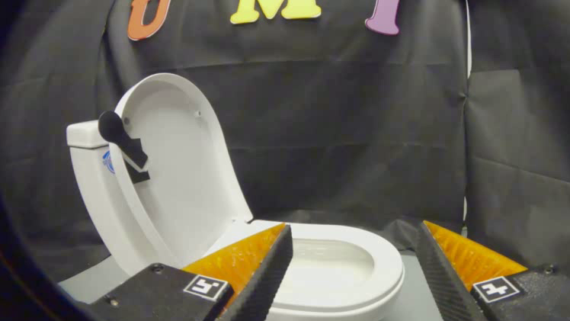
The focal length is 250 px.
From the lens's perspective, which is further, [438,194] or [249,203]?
[249,203]

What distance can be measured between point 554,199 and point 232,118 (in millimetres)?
1229

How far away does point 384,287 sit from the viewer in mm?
335

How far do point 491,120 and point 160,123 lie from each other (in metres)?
1.01

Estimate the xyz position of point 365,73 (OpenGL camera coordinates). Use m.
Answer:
(0.314, 0.406, -0.902)

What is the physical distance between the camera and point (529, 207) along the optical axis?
1.496 ft

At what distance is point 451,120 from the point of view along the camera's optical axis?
81.5 cm

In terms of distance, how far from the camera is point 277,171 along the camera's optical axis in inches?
44.19

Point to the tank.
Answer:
(88,138)

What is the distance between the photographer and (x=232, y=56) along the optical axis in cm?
94.8

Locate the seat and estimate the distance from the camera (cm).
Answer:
(343,268), 52.8 cm

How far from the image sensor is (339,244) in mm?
531

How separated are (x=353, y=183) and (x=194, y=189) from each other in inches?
29.00

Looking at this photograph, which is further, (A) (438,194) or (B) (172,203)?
(A) (438,194)

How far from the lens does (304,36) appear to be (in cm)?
87.4

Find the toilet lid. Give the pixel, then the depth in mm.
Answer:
(175,159), 521 mm

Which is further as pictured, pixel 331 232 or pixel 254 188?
pixel 254 188

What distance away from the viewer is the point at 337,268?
537 mm

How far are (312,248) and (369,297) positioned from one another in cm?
25.0

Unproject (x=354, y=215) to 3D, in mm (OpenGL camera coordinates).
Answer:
(323, -313, -1139)
